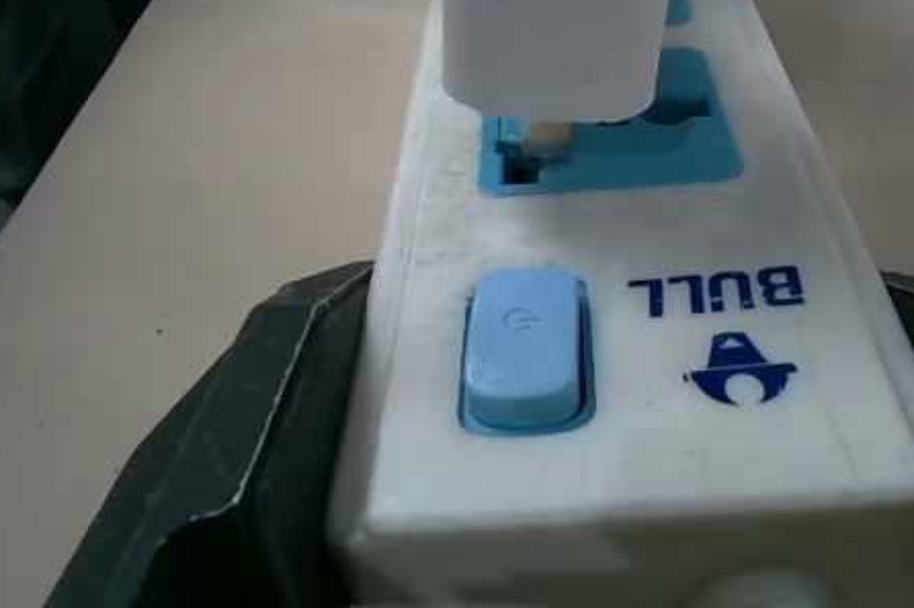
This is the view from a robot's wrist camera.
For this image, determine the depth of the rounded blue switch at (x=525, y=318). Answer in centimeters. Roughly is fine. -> 8 centimeters or so.
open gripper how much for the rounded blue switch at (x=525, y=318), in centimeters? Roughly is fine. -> I'd estimate 1 centimeter.
